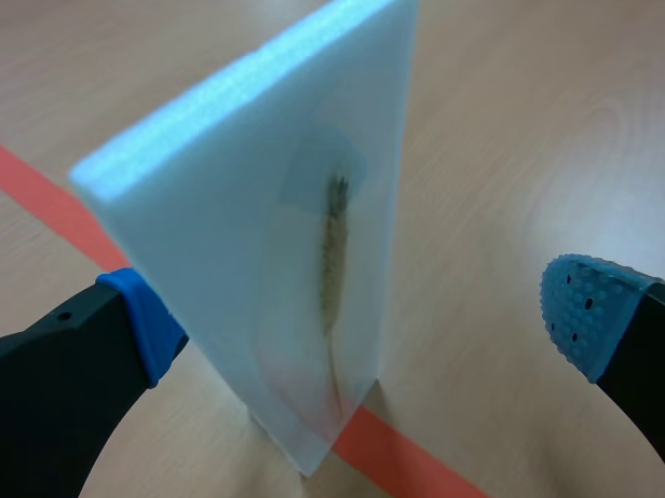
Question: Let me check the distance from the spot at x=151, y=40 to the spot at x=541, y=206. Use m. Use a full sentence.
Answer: Measured point to point, the spot at x=151, y=40 and the spot at x=541, y=206 are 0.273m apart.

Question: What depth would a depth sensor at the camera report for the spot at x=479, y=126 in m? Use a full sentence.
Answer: The distance between the lens and the spot at x=479, y=126 is 0.233m.

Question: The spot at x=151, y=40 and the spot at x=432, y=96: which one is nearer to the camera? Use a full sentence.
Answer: Depth-wise, of the spot at x=151, y=40 and the spot at x=432, y=96, the nearer is the spot at x=432, y=96.

